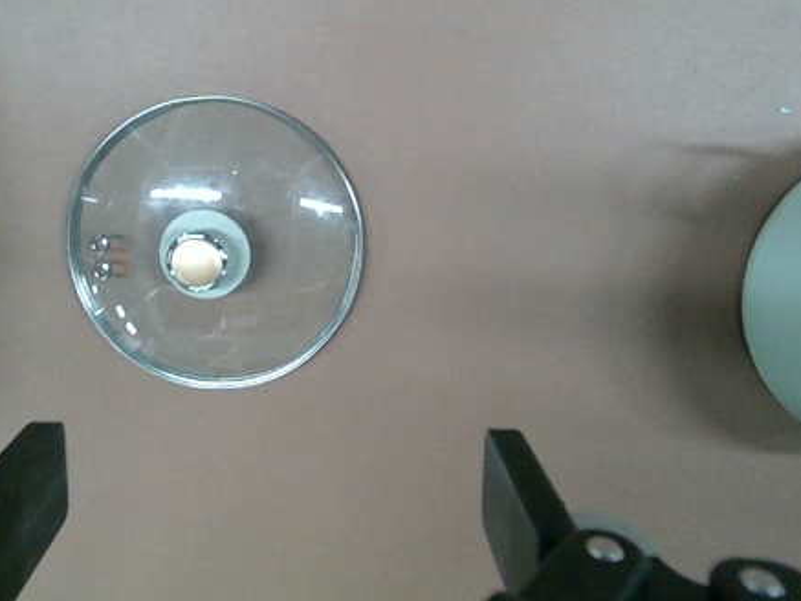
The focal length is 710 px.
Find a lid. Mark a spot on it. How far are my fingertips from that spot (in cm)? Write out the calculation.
Where the fingertips would meet: pixel (276, 466), depth ≈ 16.4 cm
Lid: pixel (215, 231), depth ≈ 53.0 cm
Forward = object depth - fingertip depth = 53.0 - 16.4 = 36.6 cm
Right of the fingertips ≈ -6.8 cm
Down from the fingertips ≈ -3.7 cm
Straight-line distance = √(forward² + right² + down²) = √(36.6² + (-6.8)² + (-3.7)²) = 37.4 cm
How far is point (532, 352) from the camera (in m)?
0.575
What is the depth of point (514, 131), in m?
0.553
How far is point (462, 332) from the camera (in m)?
0.576
